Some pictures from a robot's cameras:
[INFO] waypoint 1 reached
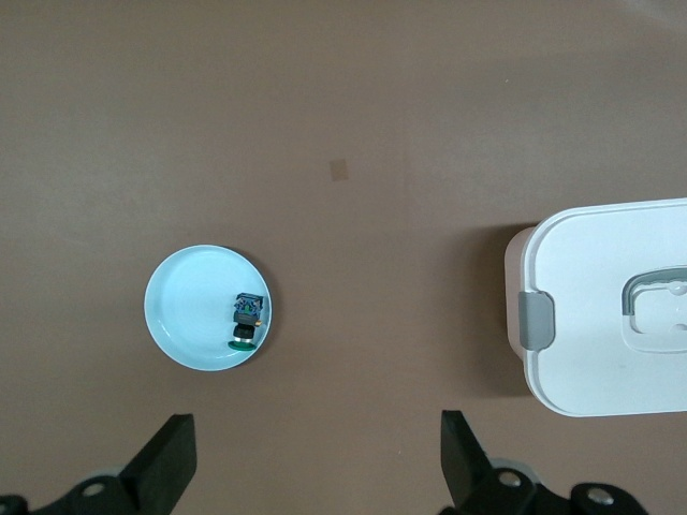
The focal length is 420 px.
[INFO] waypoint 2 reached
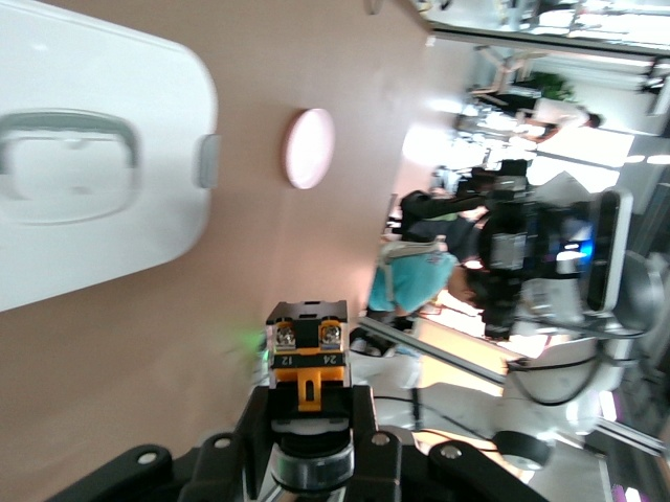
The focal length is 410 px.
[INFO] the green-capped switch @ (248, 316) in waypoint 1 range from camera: 0.585 meters
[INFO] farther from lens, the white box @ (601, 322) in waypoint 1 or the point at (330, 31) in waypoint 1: The point at (330, 31) in waypoint 1
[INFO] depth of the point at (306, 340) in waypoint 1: 0.618 meters
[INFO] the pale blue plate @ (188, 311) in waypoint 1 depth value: 0.613 meters
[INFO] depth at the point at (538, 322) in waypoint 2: 0.362 meters
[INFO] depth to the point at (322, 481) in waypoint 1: 0.637 meters
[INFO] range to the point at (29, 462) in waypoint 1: 0.641 meters
